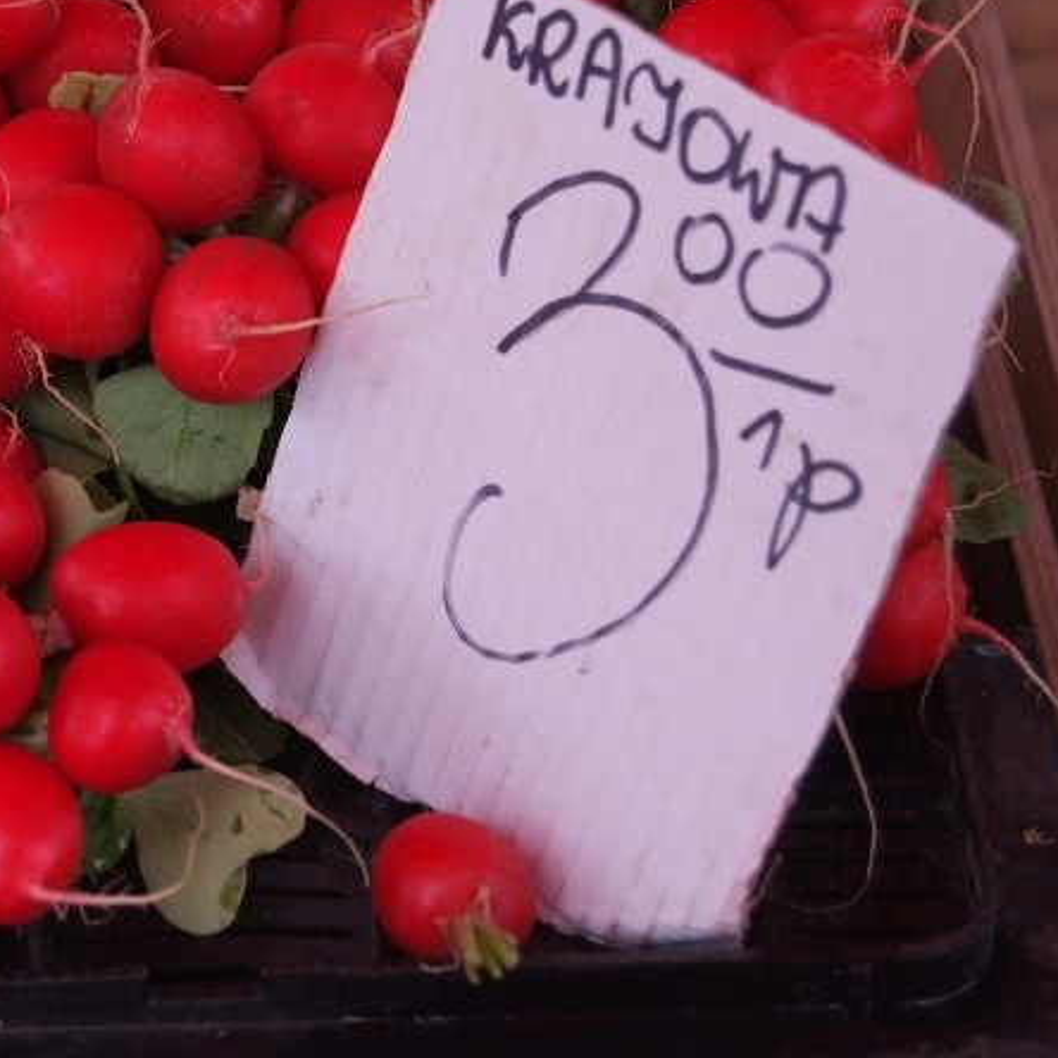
Is the price tag near (606, 449) small enough across to fit a 170 millimeters opening? -> Yep.
Measure the price tag near (606, 449) to the red radish near (151, 589), straight line. (Unit: millimetres) -> About 76 millimeters.
